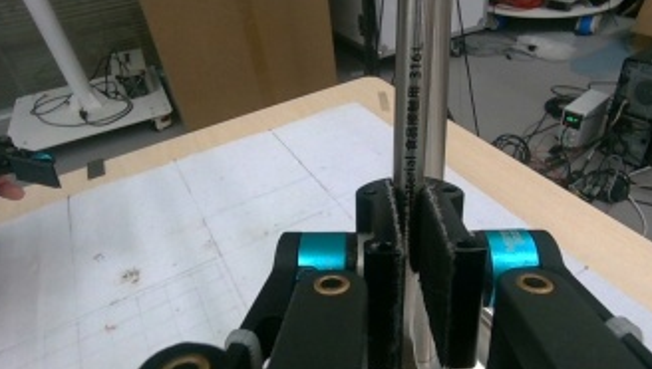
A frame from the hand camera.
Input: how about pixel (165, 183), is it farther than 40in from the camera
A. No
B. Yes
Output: A
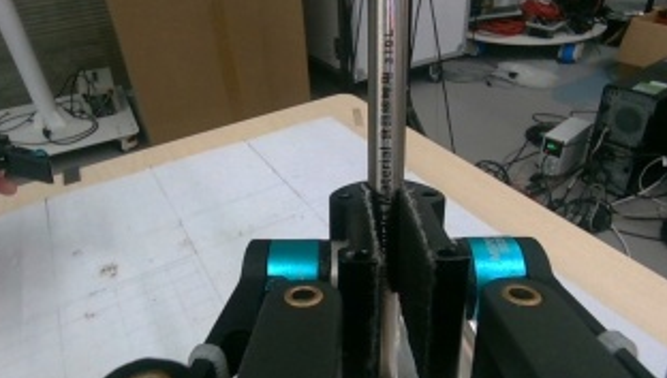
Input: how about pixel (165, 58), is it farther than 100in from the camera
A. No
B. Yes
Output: A
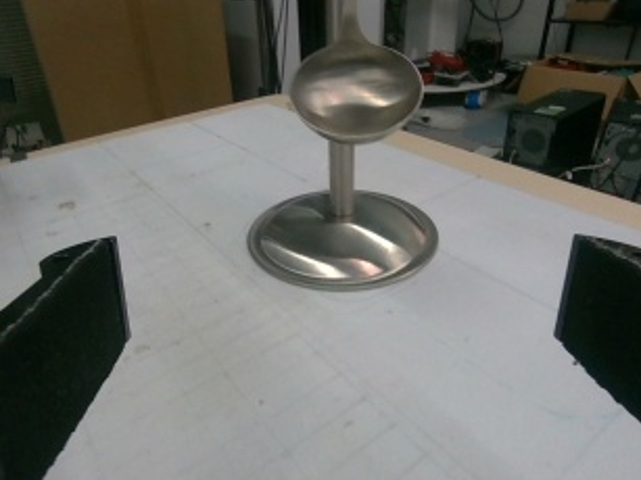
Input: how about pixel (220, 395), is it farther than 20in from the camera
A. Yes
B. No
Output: B
